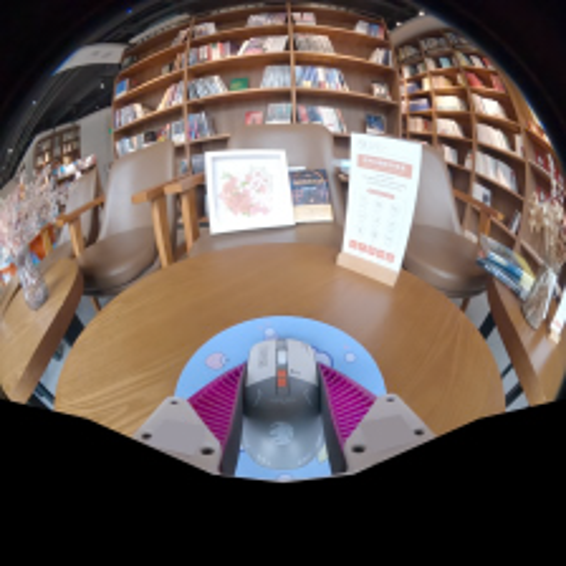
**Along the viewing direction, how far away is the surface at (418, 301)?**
Its depth is about 28.6 centimetres.

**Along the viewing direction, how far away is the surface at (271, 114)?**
Its depth is about 131.8 centimetres.

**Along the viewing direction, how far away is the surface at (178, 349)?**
Its depth is about 22.4 centimetres.

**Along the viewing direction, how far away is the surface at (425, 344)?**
Its depth is about 22.2 centimetres.

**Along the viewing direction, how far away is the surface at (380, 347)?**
Its depth is about 22.7 centimetres.

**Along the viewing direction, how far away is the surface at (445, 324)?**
Its depth is about 24.4 centimetres.

